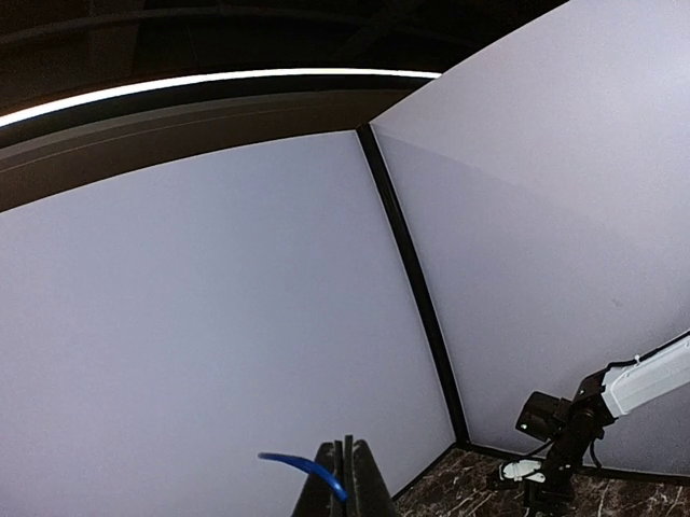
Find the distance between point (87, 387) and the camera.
approximately 20.8 inches

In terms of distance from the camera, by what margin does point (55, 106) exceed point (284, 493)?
approximately 32.9 inches

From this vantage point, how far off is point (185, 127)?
approximately 104.6 inches

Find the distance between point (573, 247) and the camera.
approximately 24.0 inches

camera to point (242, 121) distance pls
approximately 114.9 inches

